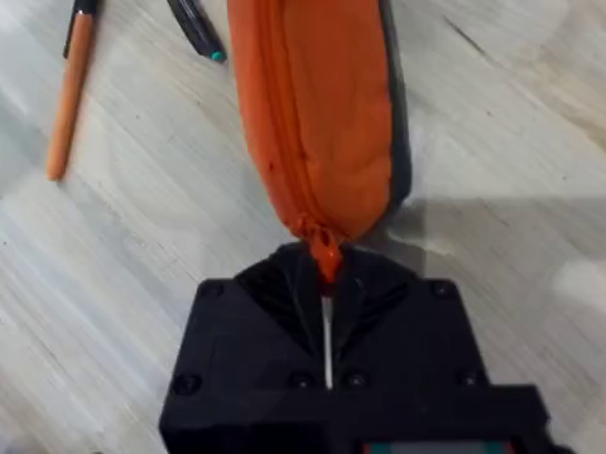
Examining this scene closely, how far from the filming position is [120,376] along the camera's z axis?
323 mm

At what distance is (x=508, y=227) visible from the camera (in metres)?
0.250

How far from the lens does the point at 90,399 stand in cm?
33.1

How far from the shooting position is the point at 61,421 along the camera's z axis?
0.338 meters

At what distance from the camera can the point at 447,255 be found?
0.260m

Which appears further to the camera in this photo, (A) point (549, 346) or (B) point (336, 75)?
(A) point (549, 346)

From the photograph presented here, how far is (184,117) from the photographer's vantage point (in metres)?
0.301

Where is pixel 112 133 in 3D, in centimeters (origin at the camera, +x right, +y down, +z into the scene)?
(-12.8, -6.4, 31.6)

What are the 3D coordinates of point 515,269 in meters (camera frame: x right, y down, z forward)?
(0.117, 0.023, 0.250)

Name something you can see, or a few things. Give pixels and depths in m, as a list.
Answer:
- zipper [282, 140]: 0.198 m

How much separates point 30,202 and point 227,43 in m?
0.182

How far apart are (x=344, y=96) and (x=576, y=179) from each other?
13.4cm

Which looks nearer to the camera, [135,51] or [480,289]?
[480,289]

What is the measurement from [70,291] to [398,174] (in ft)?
0.787

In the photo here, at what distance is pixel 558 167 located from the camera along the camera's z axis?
0.793ft

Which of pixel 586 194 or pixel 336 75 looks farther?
pixel 586 194

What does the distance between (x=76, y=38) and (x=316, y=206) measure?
0.219 meters

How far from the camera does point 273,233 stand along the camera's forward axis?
28.8 centimetres
